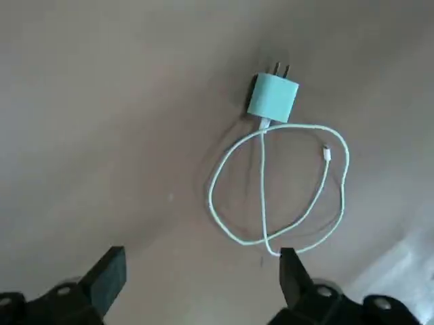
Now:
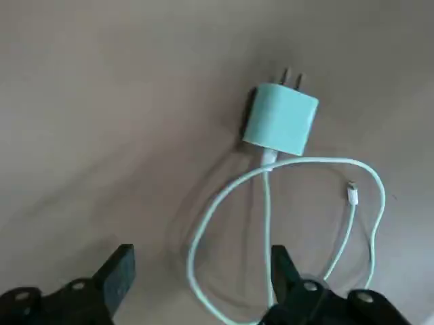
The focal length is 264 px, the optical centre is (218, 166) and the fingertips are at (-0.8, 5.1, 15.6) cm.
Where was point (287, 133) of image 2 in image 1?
[277, 107]
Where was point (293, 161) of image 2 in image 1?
[281, 126]
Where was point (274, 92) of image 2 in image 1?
[268, 79]
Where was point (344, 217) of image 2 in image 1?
[320, 170]
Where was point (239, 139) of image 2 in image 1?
[244, 111]
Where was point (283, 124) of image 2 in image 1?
[274, 101]
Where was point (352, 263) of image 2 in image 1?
[326, 205]
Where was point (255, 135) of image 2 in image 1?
[256, 108]
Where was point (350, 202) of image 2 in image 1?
[325, 159]
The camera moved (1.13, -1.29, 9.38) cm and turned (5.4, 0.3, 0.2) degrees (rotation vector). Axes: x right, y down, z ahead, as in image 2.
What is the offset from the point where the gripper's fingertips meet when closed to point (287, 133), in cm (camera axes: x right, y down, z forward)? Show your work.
Same point in image 1: (277, 107)
Lens distortion: small, but the parallax is too slight for a reliable depth
Depth by eye: about 18.0 cm
Right of the camera = (x - centre x) * depth / focal length = (287 - 218) * 18.0 / 264 = 4.7 cm
Down from the camera = (y - centre y) * depth / focal length = (133 - 166) * 18.0 / 264 = -2.2 cm
From the fingertips = (right, down, depth) - fingertips = (4.7, -2.2, 18.0) - (-0.8, 5.1, 15.6) = (5.5, -7.3, 2.4) cm
Would closing now pinch that exact spot? no
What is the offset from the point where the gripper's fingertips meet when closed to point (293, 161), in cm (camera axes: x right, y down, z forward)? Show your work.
Same point in image 1: (281, 126)
Lens distortion: small
Without the rotation = (281, 126) rotated by (-5.4, -0.3, -0.2) degrees = (279, 151)
Parallax in x = 279 - 293 = -14 px
Pixels from centre = 279 - 218 = 61 px
Depth = (focal length * move right - pixels from centre * move ahead) / parallax = (264 * 1.13 - 61 * 9.38) / (-14) = (298.32 - 572.18) / (-14) = -273.86 / (-14) = 19.6 cm
Right of the camera = (x - centre x) * depth / focal length = (293 - 218) * 19.6 / 264 = 5.6 cm
Down from the camera = (y - centre y) * depth / focal length = (161 - 166) * 19.6 / 264 = -0.4 cm
From the fingertips = (right, down, depth) - fingertips = (5.6, -0.4, 19.6) - (-0.8, 5.1, 15.6) = (6.4, -5.5, 4.0) cm
Would closing now pinch that exact spot? no
